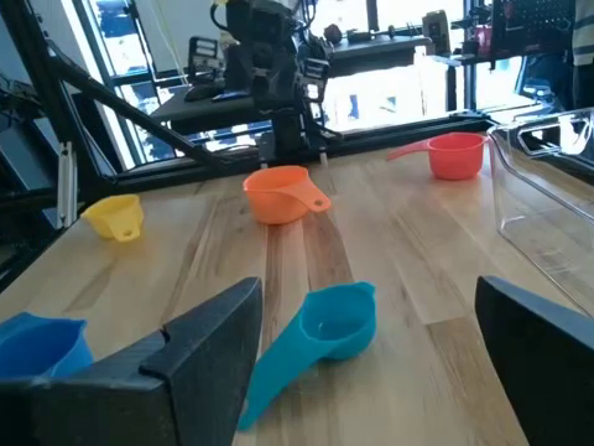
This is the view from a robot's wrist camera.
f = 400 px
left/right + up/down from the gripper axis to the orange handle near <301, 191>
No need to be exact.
5 centimeters left; 8 centimeters down
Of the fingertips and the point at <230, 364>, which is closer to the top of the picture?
the fingertips
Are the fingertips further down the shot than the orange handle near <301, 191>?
yes
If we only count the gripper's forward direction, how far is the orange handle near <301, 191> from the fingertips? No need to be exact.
39 centimeters
